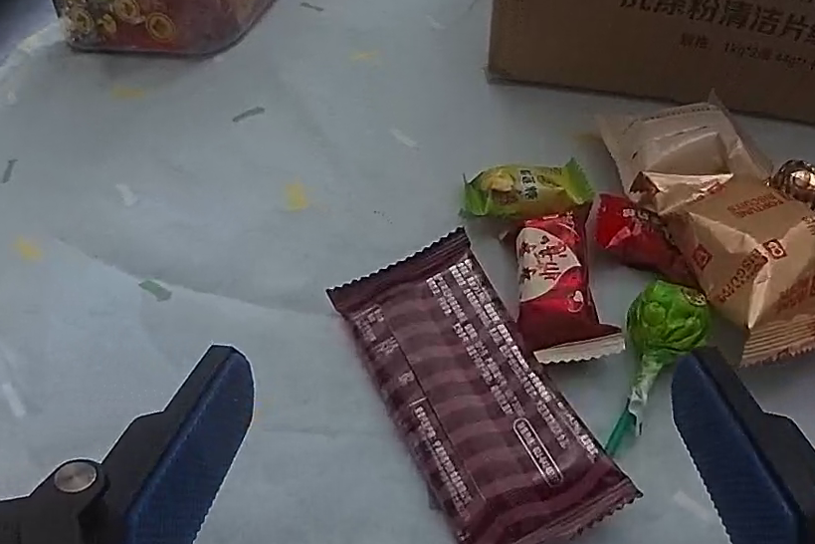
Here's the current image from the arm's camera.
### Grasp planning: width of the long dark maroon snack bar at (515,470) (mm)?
40 millimeters

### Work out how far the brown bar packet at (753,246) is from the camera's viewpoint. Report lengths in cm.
16.2 centimeters

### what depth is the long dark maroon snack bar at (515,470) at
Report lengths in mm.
141 millimeters

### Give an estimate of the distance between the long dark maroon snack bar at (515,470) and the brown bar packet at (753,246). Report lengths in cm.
9.1 centimeters

